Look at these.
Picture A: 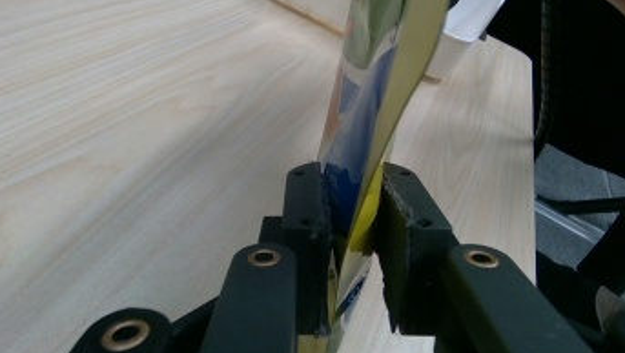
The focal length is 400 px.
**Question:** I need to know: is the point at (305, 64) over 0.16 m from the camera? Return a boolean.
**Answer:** true

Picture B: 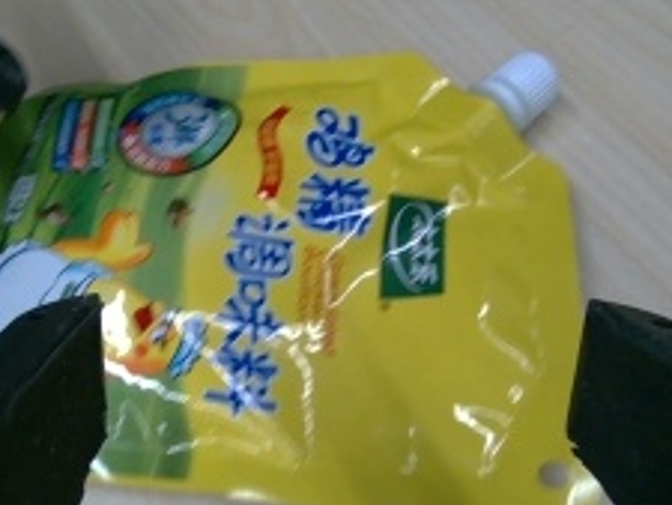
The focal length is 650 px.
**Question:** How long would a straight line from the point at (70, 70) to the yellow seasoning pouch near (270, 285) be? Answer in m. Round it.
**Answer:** It's about 0.15 m.

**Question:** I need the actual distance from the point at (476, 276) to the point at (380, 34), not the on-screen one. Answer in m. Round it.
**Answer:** It comes to 0.11 m.

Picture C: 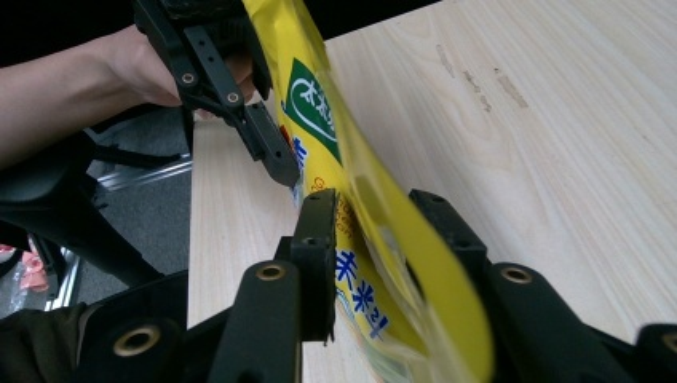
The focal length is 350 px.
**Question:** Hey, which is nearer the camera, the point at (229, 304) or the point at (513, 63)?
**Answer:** The point at (229, 304) is nearer the lens.

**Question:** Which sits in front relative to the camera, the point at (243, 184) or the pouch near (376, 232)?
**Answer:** That's the pouch near (376, 232).

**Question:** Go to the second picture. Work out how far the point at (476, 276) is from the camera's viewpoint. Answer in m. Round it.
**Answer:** Looks like 0.19 m.

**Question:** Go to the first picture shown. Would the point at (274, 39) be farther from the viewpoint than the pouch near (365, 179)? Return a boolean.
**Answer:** true

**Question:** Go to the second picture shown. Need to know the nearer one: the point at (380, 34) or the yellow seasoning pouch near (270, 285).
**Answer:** The yellow seasoning pouch near (270, 285).

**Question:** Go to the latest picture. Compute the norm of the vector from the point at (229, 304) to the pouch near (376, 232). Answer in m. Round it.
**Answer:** 0.19 m

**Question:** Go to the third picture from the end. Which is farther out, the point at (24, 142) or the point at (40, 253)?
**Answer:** My answer is the point at (24, 142).

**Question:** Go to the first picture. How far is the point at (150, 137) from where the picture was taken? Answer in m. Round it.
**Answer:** 0.23 m from the camera.

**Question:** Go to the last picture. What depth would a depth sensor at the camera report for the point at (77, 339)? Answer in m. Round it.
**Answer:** Roughly 0.35 m.

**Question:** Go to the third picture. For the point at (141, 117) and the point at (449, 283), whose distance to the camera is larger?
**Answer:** The more distant is the point at (141, 117).

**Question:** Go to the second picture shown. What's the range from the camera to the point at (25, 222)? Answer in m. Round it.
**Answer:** Its depth is about 0.20 m.

